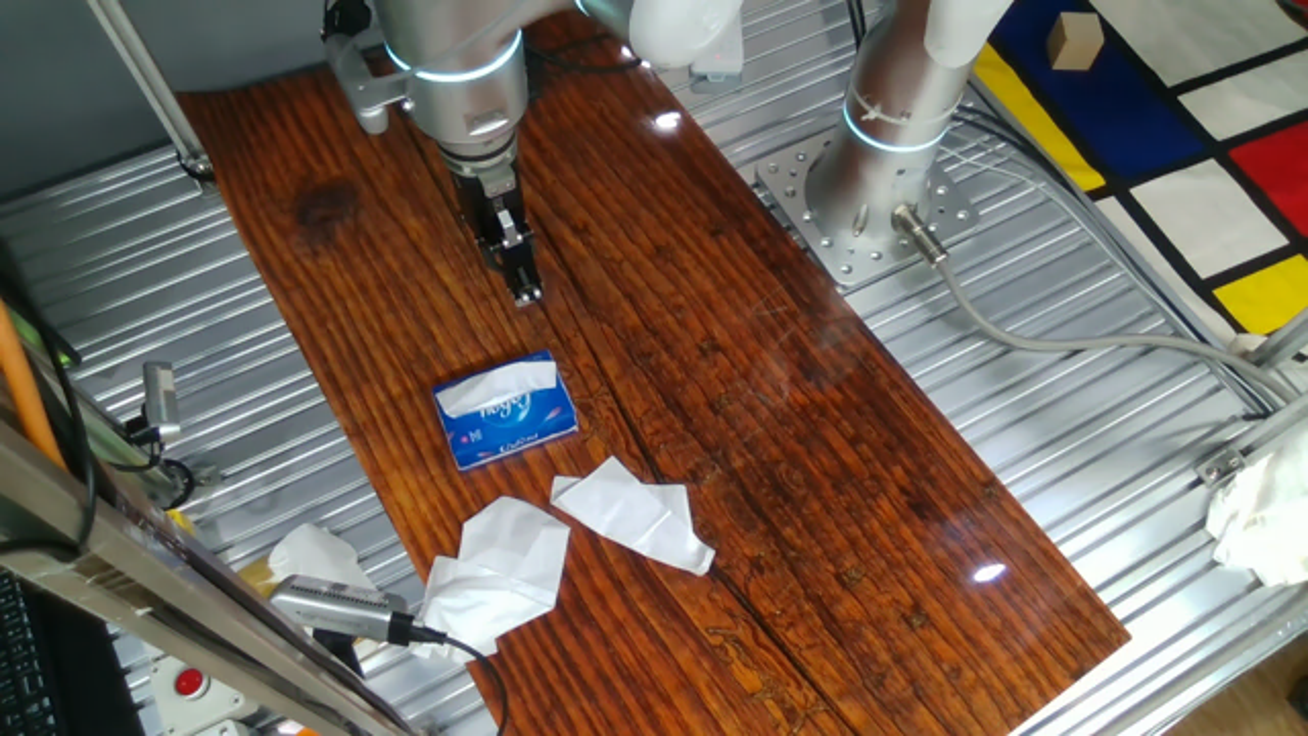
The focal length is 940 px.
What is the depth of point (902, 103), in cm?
101.6
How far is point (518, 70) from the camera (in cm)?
72.1
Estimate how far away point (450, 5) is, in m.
0.622
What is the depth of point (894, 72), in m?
0.991
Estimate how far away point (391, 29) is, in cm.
65.2
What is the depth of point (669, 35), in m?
0.625
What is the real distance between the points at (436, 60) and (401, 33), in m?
0.029
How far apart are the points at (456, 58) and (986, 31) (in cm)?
56.3
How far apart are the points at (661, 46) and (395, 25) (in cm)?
18.3
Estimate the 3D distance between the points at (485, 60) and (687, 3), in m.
0.157
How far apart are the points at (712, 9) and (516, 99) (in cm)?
18.1
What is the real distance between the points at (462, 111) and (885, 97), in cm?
51.3
